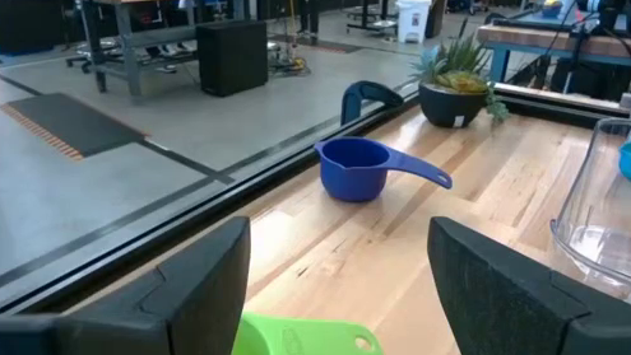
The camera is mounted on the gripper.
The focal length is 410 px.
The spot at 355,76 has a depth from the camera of 4.37m.
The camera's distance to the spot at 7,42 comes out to 4.53m.
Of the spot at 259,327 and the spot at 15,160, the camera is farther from the spot at 15,160.
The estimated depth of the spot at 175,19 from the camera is 3.69m.
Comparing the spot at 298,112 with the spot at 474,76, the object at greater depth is the spot at 298,112.
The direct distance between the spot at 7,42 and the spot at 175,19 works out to 2.38m.
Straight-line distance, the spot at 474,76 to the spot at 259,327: 0.52m.
